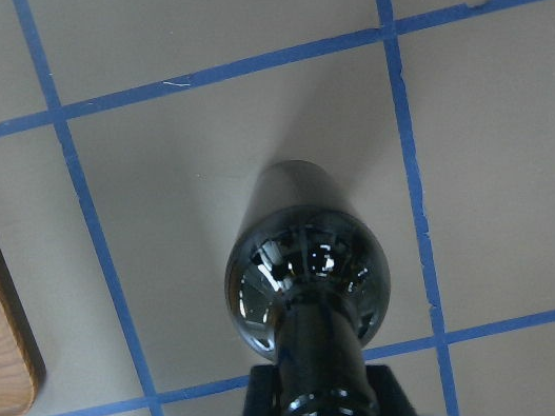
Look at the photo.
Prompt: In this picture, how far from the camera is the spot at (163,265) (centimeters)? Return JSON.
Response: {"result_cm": 38.0}

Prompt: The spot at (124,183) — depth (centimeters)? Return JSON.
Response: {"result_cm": 36.4}

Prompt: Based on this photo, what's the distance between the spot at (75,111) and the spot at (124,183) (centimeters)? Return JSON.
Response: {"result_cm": 6.1}

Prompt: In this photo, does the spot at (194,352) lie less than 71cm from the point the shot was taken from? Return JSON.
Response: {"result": true}

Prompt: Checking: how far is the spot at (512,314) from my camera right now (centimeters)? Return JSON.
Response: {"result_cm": 38.5}

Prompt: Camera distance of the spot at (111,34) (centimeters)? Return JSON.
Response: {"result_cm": 33.8}

